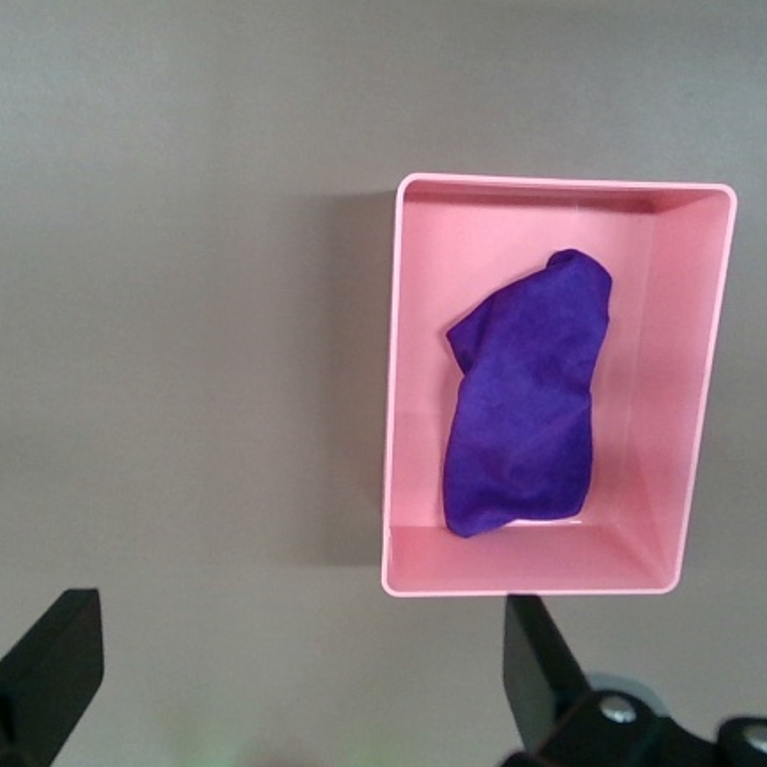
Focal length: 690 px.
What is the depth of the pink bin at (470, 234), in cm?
54.4
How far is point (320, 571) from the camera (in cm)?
63.7
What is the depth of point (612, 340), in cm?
59.7
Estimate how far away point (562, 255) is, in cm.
57.1
